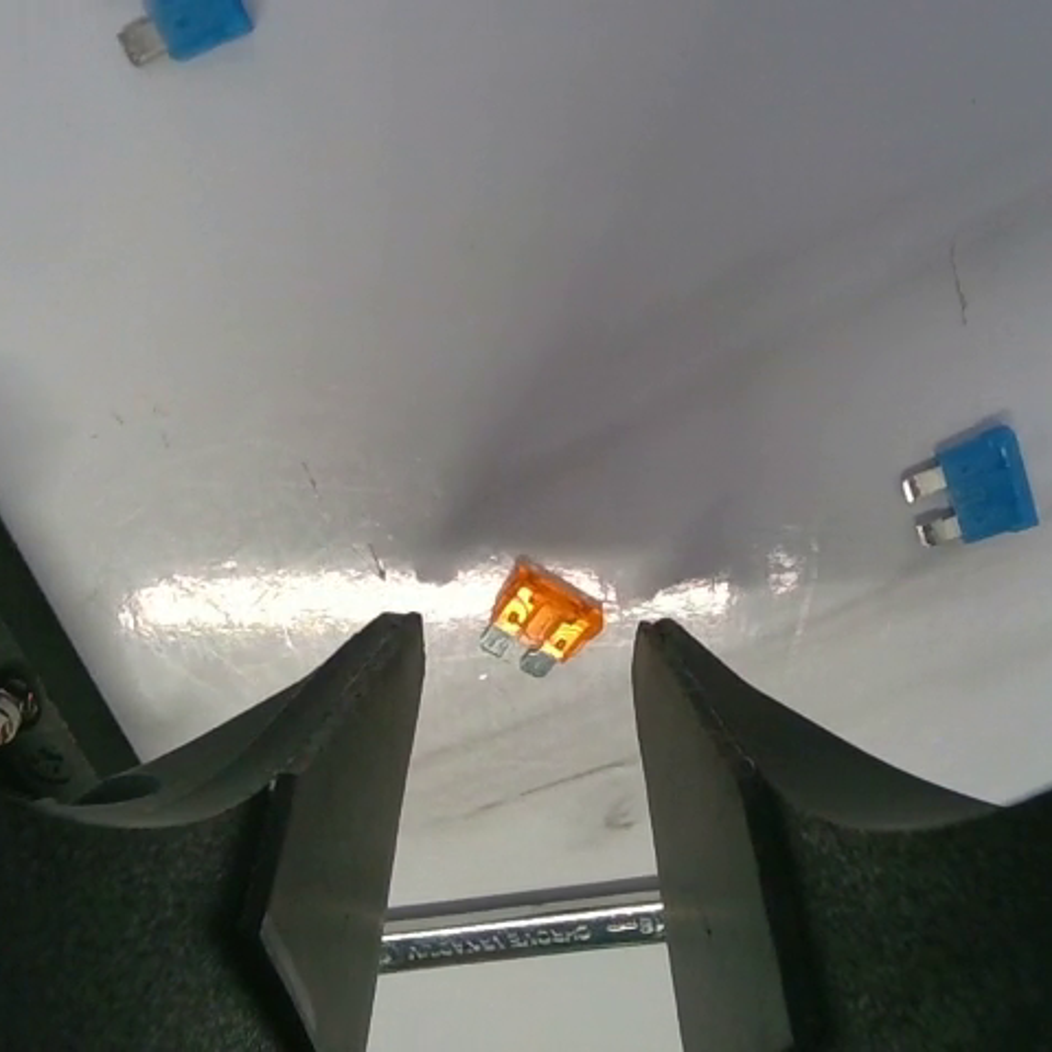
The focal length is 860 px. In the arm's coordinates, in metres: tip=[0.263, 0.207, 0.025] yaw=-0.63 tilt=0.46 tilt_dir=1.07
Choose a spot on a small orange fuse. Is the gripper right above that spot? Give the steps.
Small orange fuse: pixel (544, 614)
Where the gripper would land: (517, 602)
Error right in the picture ≈ 0.005 m
Error up in the picture ≈ -0.002 m
Picture right, in the arm's axes = (cos(yaw), sin(yaw)) = (cos(-0.63), sin(-0.63)) = (0.808, -0.589)
Picture up, in the arm's axes = (-sin(yaw), cos(yaw)) = (0.589, 0.808)
Move = error right · picture right + error up · picture up = 0.005 · (0.808, -0.589) + (-0.002) · (0.589, 0.808) = (0.003, -0.005) m
New position = tip + move = (0.263, 0.207) + (0.003, -0.005) = (0.266, 0.202) m
Length of the move = √(0.003² + (-0.005)²) = 0.006 m
Lined up (within 0.02 m)? 0.006 < 0.02, so yes
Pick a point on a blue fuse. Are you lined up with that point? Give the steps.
Blue fuse: pixel (978, 470)
Where the gripper would land: (517, 602)
Error right in the picture ≈ 0.077 m
Error up in the picture ≈ 0.028 m
Picture right, in the arm's axes = (cos(yaw), sin(yaw)) = (cos(-0.63), sin(-0.63)) = (0.808, -0.589)
Picture up, in the arm's axes = (-sin(yaw), cos(yaw)) = (0.589, 0.808)
Move = error right · picture right + error up · picture up = 0.077 · (0.808, -0.589) + 0.028 · (0.589, 0.808) = (0.079, -0.023) m
New position = tip + move = (0.263, 0.207) + (0.079, -0.023) = (0.342, 0.184) m
Length of the move = √(0.079² + (-0.023)²) = 0.082 m
Lined up (within 0.02 m)? 0.082 ≥ 0.02, so no
